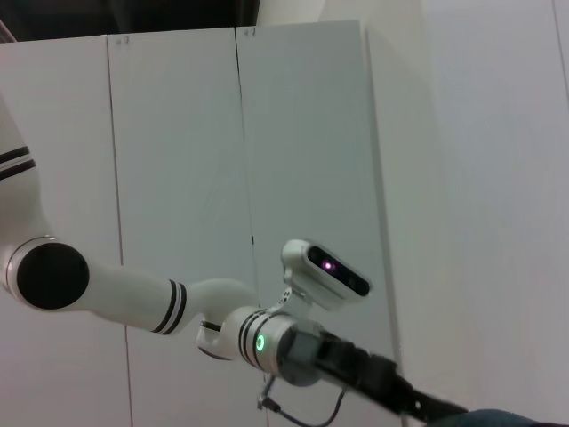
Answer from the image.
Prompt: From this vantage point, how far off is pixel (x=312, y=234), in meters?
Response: 1.448 m

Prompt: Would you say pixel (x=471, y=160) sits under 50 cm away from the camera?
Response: no

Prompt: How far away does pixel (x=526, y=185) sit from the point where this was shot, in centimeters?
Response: 79.9 cm

